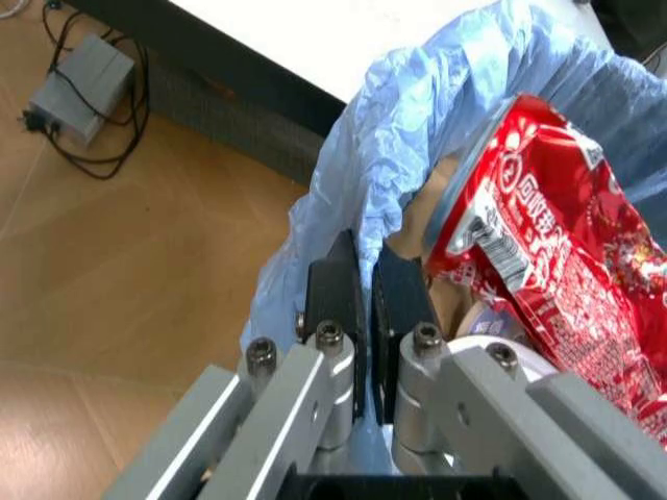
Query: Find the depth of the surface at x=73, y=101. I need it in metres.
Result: ~0.862 m
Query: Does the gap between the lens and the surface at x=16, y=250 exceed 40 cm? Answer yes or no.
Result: yes
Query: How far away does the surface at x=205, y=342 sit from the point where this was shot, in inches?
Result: ~34.0 in
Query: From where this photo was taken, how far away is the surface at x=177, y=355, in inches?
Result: ~32.3 in
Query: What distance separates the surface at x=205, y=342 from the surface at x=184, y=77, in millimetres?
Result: ~568 mm
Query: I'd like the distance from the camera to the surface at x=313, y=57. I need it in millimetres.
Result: ~218 mm
